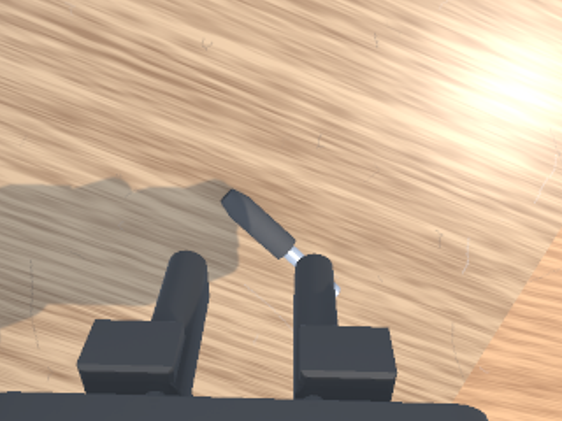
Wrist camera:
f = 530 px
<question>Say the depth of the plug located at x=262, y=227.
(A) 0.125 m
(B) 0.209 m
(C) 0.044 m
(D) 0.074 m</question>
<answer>B</answer>
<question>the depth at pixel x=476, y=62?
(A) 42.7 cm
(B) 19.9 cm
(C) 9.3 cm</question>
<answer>B</answer>
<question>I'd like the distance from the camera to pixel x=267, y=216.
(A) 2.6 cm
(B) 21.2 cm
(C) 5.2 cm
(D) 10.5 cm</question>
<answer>B</answer>
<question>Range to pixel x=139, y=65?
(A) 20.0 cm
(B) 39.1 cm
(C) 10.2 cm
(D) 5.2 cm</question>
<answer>A</answer>
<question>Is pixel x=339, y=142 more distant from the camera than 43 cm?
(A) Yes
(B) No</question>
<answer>B</answer>
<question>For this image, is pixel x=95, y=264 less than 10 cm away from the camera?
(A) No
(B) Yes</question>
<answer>A</answer>
